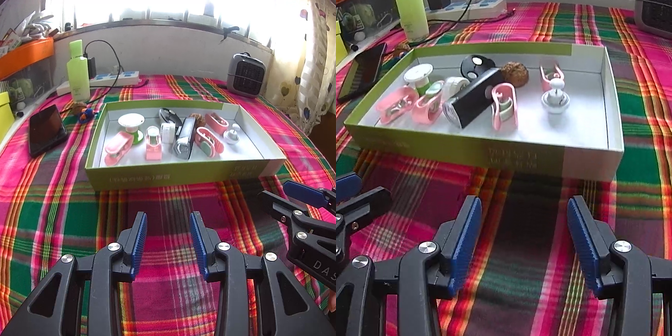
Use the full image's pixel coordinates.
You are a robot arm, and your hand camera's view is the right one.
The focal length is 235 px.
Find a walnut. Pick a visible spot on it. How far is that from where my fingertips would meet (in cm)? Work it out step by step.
Where the fingertips would meet: pixel (523, 208), depth ≈ 12.9 cm
Walnut: pixel (514, 72), depth ≈ 22.5 cm
Forward = object depth − fingertip depth = 22.5 − 12.9 = 9.6 cm
Right of the fingertips ≈ -0.9 cm
Down from the fingertips ≈ -10.7 cm
Total distance = √(forward² + right² + down²) = √(9.6² + (-0.9)² + (-10.7)²) = 14.4 cm
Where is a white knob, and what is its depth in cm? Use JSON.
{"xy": [555, 99], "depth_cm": 19.8}
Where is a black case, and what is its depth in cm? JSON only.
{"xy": [474, 99], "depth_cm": 20.3}
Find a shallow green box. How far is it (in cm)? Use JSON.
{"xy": [485, 150], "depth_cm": 15.7}
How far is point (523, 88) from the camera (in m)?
0.239
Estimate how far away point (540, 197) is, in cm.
15.7
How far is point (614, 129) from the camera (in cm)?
16.6
